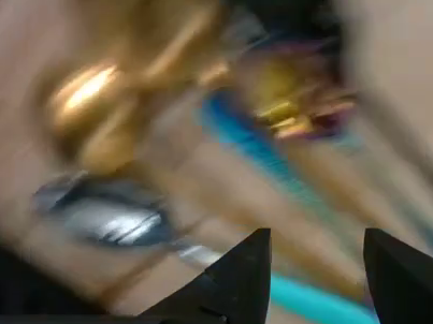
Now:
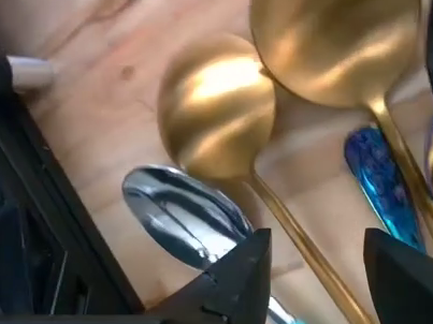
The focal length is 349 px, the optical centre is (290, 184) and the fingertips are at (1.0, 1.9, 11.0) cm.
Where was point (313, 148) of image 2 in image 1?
[176, 123]
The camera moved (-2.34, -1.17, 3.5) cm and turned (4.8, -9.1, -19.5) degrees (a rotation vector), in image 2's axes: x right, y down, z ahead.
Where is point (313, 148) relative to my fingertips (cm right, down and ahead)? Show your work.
Match in image 1: (176, 123)
Lens distortion: small
With the camera's turn undone = (176, 123) rotated by (-4.8, 9.1, 19.5) degrees = (255, 130)
Disparity in x = 255 - 313 = -58 px
Pixels from centre = 255 - 290 = -35 px
Depth = (focal length × move right - pixels from centre × move ahead) / disparity = (349 × (-2.34) - (-35) × 3.5) / (-58) = (-816.66 - (-122.5)) / (-58) = -694.16 / (-58) = 12.0 cm
Right of the camera = (x - centre x) × depth / focal length = (313 - 290) × 12.0 / 349 = 0.8 cm
Down from the camera = (y - centre y) × depth / focal length = (148 - 184) × 12.0 / 349 = -1.2 cm
Offset = (right, down, depth) - fingertips = (0.8, -1.2, 12.0) - (1.0, 1.9, 11.0) = (-0.2, -3.1, 1.0) cm
Between the fingers? no
